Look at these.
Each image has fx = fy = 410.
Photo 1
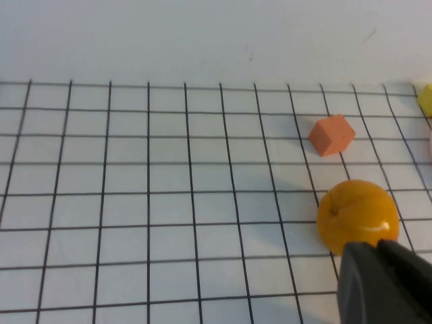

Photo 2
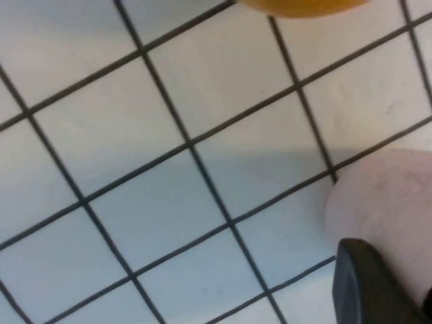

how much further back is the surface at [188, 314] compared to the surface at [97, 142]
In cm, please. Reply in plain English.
The difference in camera distance, the surface at [188, 314] minus the surface at [97, 142], is 3.3cm.
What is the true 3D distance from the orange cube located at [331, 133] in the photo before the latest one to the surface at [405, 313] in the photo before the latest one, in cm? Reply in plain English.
The distance of the orange cube located at [331, 133] in the photo before the latest one from the surface at [405, 313] in the photo before the latest one is about 46.6cm.
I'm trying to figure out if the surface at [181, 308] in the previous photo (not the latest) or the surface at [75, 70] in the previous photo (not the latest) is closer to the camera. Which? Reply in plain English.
Between the surface at [181, 308] in the previous photo (not the latest) and the surface at [75, 70] in the previous photo (not the latest), the one that comes first in depth is the surface at [181, 308] in the previous photo (not the latest).
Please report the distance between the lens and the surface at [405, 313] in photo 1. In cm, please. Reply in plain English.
In camera coordinates, the surface at [405, 313] in photo 1 has a depth of 7.8cm.
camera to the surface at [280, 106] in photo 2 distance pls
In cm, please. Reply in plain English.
The depth at the surface at [280, 106] in photo 2 is 20.5cm.
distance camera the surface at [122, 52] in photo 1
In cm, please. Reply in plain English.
Along the camera's viewing axis, the surface at [122, 52] in photo 1 is 52.3cm out.
